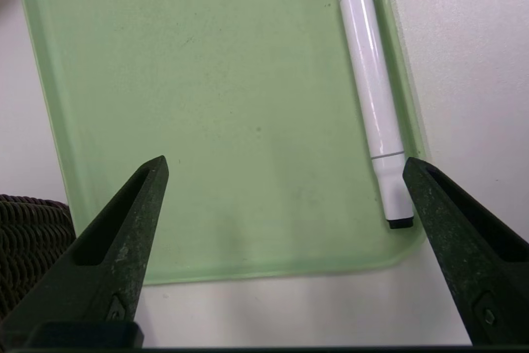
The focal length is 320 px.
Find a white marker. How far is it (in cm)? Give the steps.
Position in the image: (375, 112)
Endpoints: (363, 115), (395, 109)
Apparent span = sqrt((395 - 363)^2 + (115 - 109)^2) = 33 px
True span: about 1.6 cm
Distance from the camera = focal length * true span / apparent span = 320 * 1.6 / 33 = 15.5 cm
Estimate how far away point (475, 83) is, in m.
0.146
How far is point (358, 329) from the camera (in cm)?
18.2
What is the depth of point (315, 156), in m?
0.181
